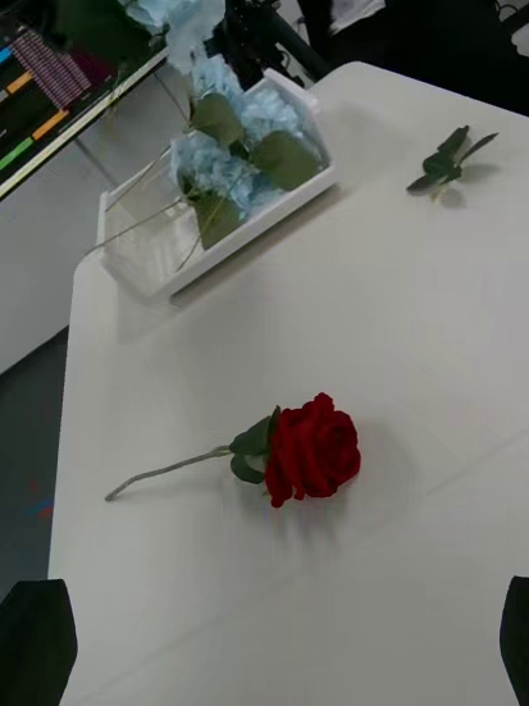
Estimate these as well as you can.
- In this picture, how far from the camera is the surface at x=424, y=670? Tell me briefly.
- It's about 11.9 inches away.
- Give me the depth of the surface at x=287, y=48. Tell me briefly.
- Its depth is about 41.5 inches.
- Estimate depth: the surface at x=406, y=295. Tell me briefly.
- 20.0 inches or so.
